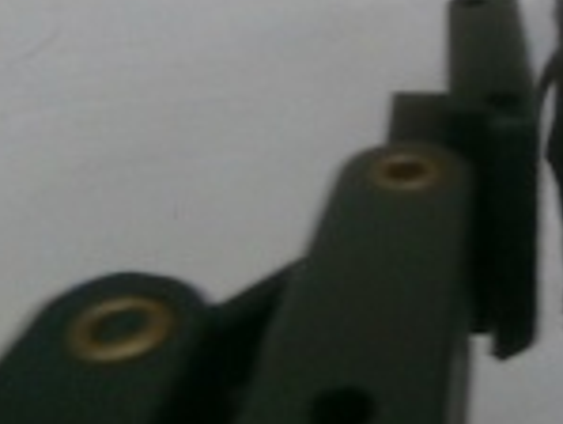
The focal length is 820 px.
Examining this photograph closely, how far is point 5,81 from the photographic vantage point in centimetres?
20.6

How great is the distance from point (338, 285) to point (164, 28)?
15.5 cm

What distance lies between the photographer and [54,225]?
7.37 inches

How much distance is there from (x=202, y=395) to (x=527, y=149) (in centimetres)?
4.2

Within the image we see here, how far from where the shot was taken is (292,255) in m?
0.178

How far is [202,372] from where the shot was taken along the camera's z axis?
65 mm

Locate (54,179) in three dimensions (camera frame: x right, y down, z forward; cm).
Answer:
(-4.7, -0.8, 19.2)

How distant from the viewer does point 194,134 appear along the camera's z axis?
194mm

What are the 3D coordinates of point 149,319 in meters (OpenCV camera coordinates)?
(-0.010, 0.008, 0.069)

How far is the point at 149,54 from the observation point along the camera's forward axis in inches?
8.11

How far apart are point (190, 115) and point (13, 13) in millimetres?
55

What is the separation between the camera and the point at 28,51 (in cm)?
21.0

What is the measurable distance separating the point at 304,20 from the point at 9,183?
0.075 m

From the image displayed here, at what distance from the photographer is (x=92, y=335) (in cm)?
6.8

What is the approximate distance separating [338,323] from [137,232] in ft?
0.415

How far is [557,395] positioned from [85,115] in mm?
121

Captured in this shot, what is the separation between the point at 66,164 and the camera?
19.4cm

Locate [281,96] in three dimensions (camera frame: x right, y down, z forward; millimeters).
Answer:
(1, -27, 196)
